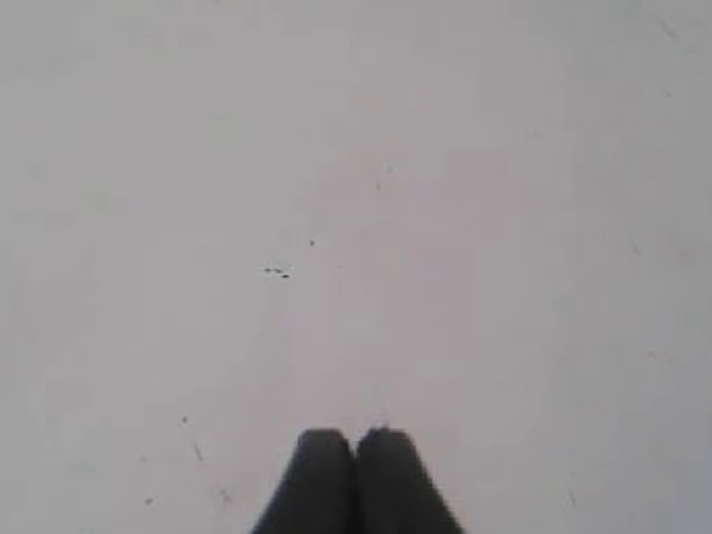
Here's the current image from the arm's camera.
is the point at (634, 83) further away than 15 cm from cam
Yes
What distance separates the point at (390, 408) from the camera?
26.4 cm
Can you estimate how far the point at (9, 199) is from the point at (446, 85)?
15.4 cm
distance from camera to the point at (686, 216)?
30.4 cm
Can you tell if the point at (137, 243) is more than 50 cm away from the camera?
No
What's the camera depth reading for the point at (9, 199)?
33.6 cm
